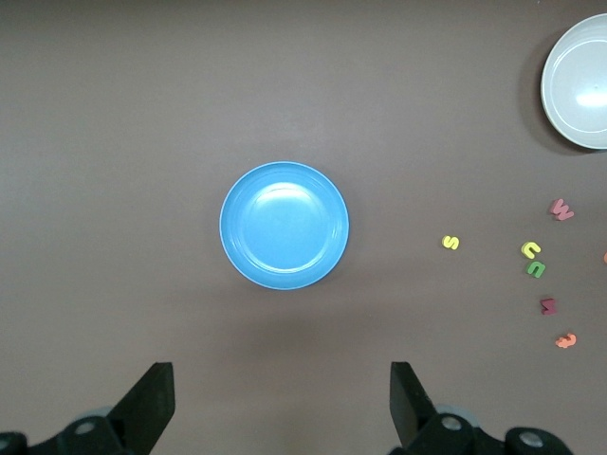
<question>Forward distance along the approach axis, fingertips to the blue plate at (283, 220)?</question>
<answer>Something like 42 centimetres.</answer>
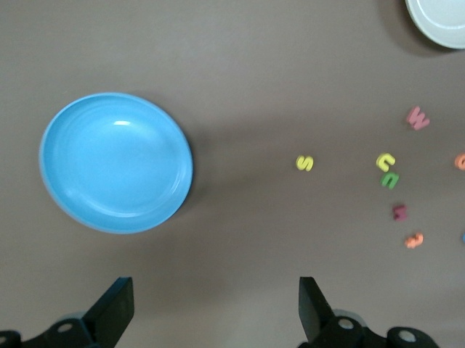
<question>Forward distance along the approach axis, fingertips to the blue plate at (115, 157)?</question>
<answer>Something like 24 centimetres.</answer>
